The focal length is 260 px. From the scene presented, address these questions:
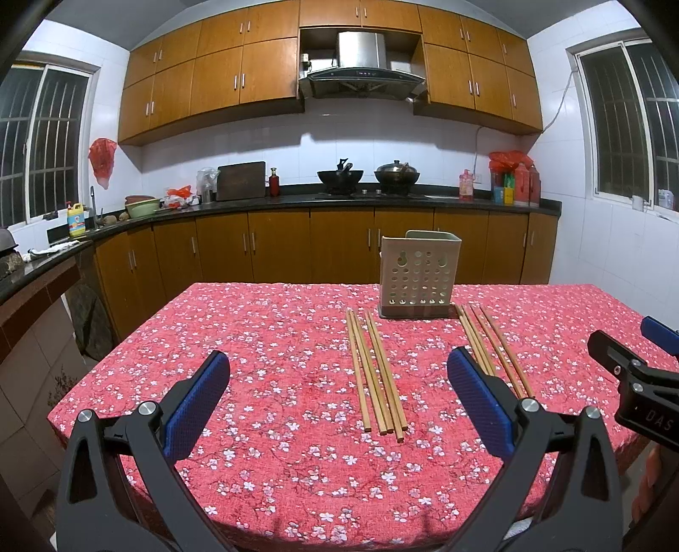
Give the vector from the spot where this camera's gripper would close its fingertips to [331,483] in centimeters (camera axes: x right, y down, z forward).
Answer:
(-0.6, 14.0, 4.0)

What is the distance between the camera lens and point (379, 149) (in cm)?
190.2

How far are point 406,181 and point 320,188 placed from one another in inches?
27.21

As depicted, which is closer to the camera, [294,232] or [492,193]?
[294,232]

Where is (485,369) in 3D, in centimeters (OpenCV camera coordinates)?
(19.5, 12.4, 29.4)

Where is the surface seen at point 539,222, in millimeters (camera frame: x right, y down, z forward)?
(1521, -402, 1527)

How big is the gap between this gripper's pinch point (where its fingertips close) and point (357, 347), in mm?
248

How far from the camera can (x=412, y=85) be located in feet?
4.71

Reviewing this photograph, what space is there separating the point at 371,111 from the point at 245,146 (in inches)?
41.58

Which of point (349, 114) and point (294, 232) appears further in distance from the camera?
point (349, 114)

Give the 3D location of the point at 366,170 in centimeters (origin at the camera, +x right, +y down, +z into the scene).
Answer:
(22.2, -83.4, 195.5)

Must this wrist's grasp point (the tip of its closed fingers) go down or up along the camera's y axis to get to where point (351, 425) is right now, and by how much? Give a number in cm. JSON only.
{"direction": "down", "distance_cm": 11.7}

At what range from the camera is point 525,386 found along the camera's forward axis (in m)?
0.25

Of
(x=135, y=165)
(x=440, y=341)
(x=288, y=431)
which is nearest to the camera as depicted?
(x=288, y=431)

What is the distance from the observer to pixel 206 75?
131.8cm

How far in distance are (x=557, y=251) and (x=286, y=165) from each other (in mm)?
2324

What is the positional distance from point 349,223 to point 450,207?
25.66 inches

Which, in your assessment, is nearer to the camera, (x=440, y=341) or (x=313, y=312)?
(x=440, y=341)

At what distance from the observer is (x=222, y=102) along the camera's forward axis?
55.61 inches

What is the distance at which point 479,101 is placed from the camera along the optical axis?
4.691 ft

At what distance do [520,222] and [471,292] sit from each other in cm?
146.5

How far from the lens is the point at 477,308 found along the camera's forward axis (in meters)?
0.47

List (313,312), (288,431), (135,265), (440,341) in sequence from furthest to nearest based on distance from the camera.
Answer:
1. (135,265)
2. (313,312)
3. (440,341)
4. (288,431)

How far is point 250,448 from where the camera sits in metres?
0.20

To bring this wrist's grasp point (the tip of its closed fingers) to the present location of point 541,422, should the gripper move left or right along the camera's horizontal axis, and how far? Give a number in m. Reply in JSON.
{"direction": "right", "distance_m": 0.063}

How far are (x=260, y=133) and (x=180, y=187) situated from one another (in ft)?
2.86

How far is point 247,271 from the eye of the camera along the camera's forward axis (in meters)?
1.61
